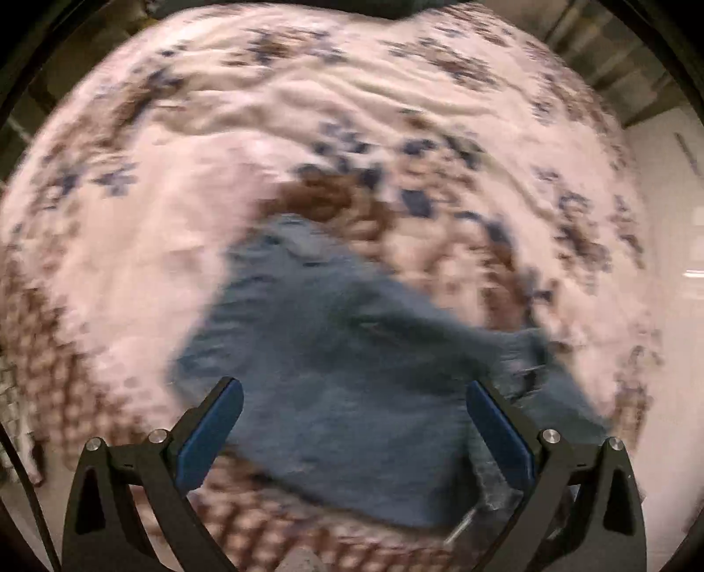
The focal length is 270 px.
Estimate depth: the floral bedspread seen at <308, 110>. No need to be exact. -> 257 mm
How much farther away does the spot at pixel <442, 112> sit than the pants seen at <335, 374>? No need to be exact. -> 85 mm
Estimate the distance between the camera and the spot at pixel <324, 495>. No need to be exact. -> 189 mm
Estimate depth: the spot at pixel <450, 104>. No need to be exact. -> 304 mm
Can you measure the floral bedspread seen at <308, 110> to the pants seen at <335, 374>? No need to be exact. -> 287 mm
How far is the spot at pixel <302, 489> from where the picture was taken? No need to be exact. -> 187 mm
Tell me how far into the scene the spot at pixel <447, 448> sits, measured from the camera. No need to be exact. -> 208 mm
